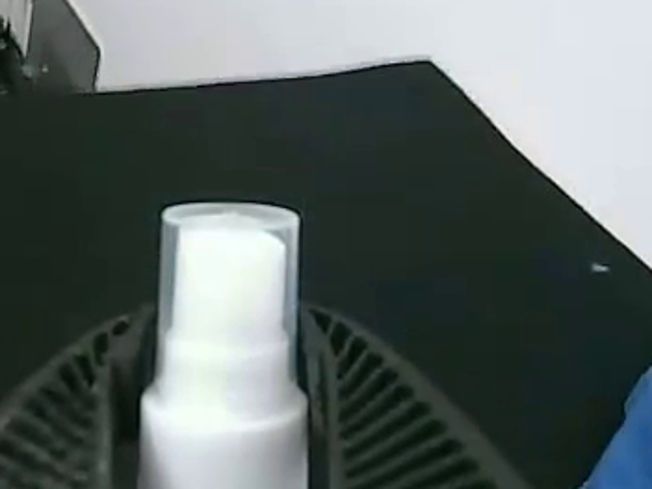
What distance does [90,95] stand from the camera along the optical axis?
0.407 metres

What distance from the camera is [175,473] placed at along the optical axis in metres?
0.115

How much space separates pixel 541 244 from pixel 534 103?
0.127m

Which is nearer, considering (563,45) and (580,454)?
(580,454)

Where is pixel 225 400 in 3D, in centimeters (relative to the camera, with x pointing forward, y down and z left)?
(11.4, 2.1, 1.3)

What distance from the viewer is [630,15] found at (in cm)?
45.3

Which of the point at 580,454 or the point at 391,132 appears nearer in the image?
the point at 580,454

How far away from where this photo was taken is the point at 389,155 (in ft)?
1.447

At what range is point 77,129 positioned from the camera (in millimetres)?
384

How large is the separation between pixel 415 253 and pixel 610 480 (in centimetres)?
13.8

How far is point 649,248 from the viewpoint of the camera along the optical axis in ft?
1.515

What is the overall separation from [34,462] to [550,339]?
0.998ft

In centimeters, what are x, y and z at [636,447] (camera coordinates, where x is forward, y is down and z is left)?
(27.2, 6.2, -9.5)

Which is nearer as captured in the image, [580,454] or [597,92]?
[580,454]

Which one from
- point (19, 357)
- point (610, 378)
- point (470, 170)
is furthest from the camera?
point (470, 170)

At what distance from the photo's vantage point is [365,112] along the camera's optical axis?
46.5 cm

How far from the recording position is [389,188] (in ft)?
1.373

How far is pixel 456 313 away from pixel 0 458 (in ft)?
0.938

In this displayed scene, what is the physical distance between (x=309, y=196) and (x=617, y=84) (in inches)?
7.53

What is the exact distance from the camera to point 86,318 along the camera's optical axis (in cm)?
30.3

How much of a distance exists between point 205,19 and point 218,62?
0.170ft

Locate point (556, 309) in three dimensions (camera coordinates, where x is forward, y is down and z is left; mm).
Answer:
(386, 29, -102)

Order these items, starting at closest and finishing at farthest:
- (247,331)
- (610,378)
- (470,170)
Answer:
(247,331), (610,378), (470,170)
